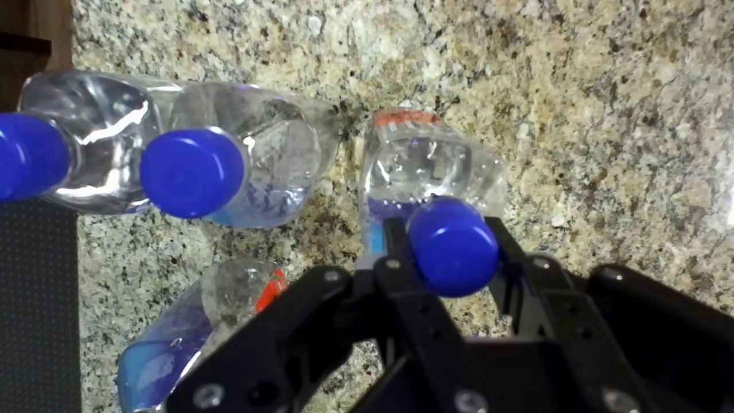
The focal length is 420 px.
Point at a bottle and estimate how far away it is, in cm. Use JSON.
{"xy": [233, 168], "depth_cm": 14.5}
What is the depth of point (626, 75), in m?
0.295
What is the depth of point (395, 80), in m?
0.300
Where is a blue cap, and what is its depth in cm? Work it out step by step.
Location: (192, 164)
Endpoints: (191, 129), (194, 217)
Size in pixels = sqrt((194 - 191)**2 + (217 - 129)**2) = 88 px
Actual size ~ 2.9 cm
Depth = focal length * actual size / size in pixels = 420 * 2.9 / 88 = 13.8 cm
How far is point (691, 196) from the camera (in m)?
0.313
